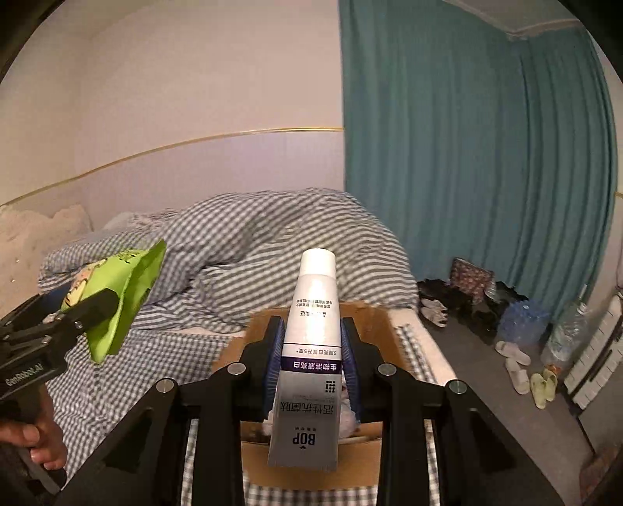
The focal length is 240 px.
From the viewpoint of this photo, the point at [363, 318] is forty-seven centimetres away.
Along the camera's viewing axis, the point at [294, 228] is sixty-three centimetres out.
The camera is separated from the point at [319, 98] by one hundred thirteen centimetres.
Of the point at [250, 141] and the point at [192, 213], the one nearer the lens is the point at [192, 213].
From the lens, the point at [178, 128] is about one hundred fourteen centimetres away.
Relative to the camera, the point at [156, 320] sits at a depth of fifty-nine centimetres.
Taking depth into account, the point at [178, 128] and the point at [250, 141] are forty-nine centimetres apart.
